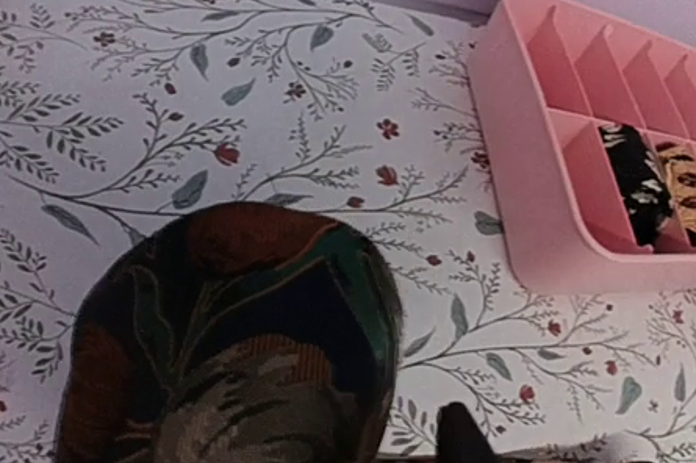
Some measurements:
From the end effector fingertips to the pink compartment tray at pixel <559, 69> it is 361 millimetres.
